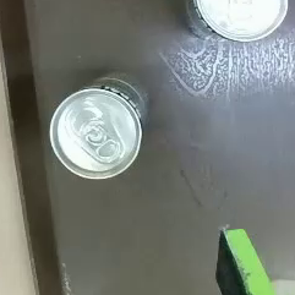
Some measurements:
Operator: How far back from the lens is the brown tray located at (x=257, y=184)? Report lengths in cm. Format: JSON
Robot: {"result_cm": 37.9}
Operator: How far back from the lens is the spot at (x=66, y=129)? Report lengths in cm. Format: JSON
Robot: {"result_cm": 24.7}
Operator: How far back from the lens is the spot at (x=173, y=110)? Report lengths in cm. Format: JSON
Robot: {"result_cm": 36.2}
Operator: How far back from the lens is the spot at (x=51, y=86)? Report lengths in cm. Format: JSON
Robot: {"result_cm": 35.5}
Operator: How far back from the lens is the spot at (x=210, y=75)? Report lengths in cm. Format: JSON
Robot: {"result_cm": 35.5}
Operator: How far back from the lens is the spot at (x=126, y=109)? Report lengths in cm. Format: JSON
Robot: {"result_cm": 24.4}
